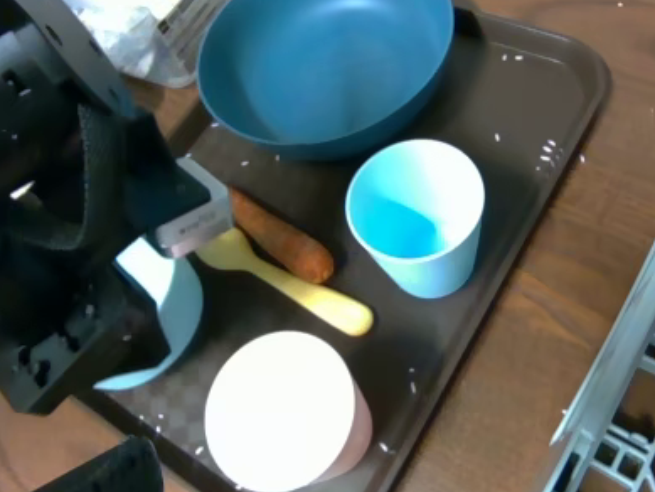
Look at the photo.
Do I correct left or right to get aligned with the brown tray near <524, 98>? I'm going with right.
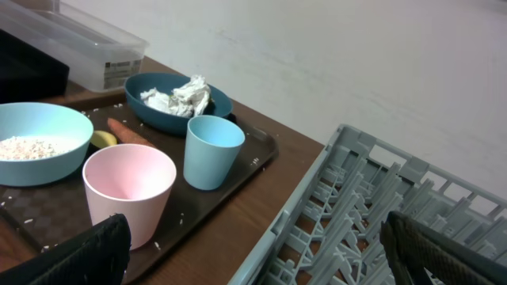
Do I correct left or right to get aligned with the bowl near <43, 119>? I'm going with left.
